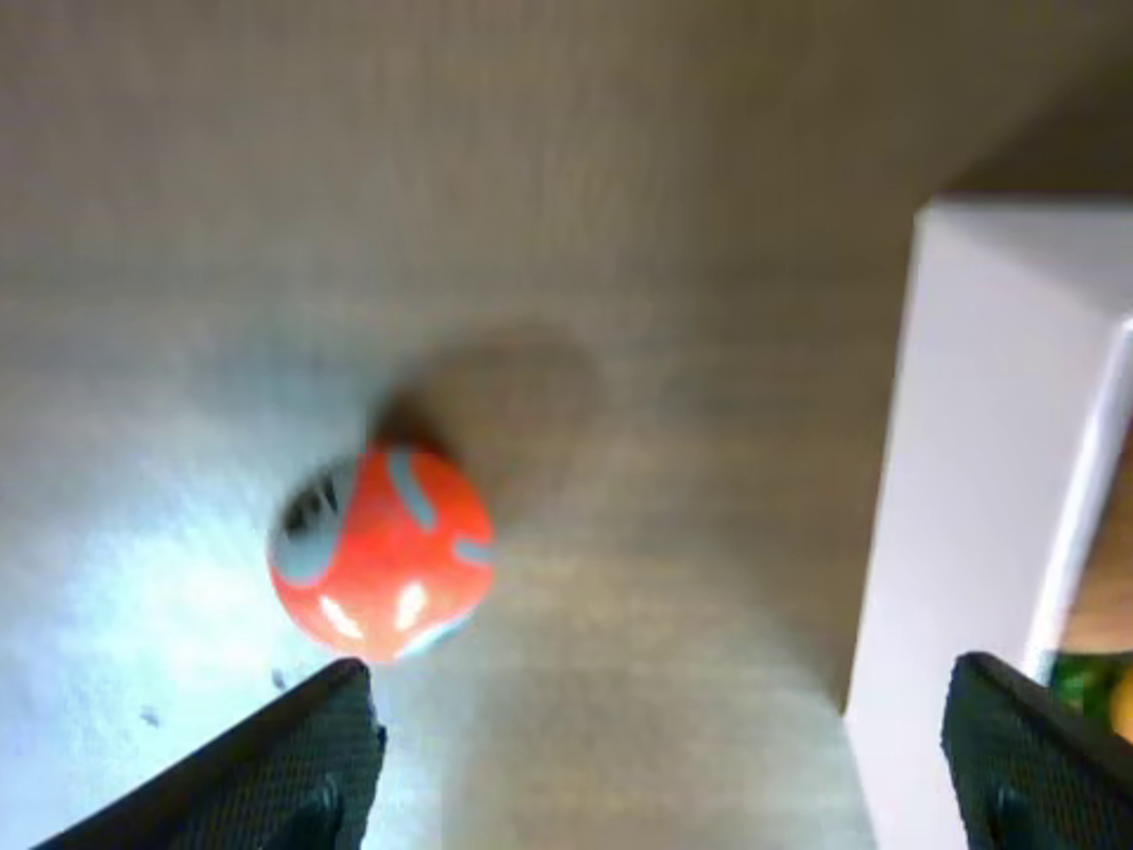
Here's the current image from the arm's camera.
The breadth of the red ball located at column 381, row 574 is about 5.7 centimeters.
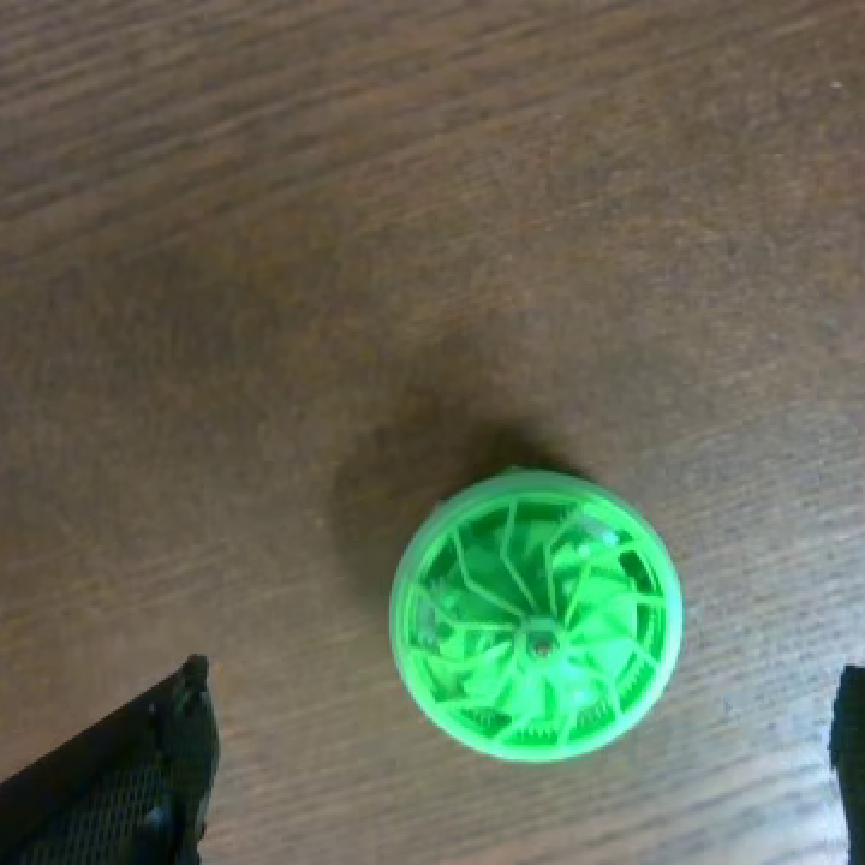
The breadth of the green round latticed toy located at column 537, row 611 is about 5.1 centimeters.
